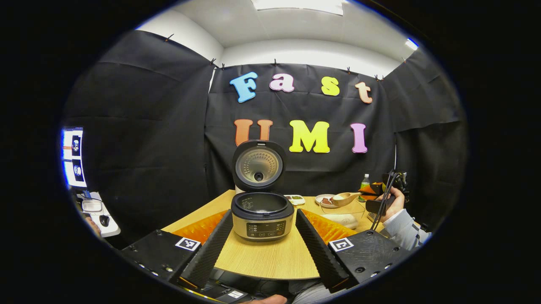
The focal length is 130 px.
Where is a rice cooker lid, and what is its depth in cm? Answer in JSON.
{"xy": [260, 155], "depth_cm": 55.4}
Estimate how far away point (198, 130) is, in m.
0.984
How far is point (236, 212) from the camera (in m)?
0.394
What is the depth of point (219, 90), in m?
1.054
